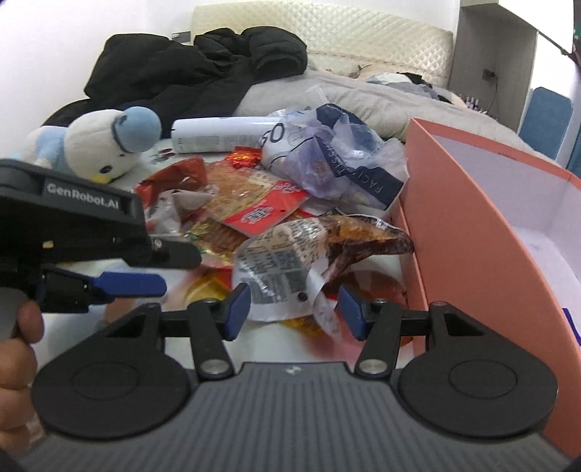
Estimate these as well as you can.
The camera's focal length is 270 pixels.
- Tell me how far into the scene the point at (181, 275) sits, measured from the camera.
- The point at (181, 275) sits about 21.6 centimeters away.
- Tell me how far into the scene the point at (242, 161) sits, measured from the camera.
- The point at (242, 161) sits about 36.2 centimeters away.
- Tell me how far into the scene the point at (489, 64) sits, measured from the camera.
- The point at (489, 64) sits about 130.7 centimeters away.
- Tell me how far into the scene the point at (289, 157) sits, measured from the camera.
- The point at (289, 157) sits about 31.2 centimeters away.
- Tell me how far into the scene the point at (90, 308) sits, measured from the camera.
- The point at (90, 308) sits about 16.9 centimeters away.
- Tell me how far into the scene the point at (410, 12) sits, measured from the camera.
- The point at (410, 12) sits about 127.7 centimeters away.
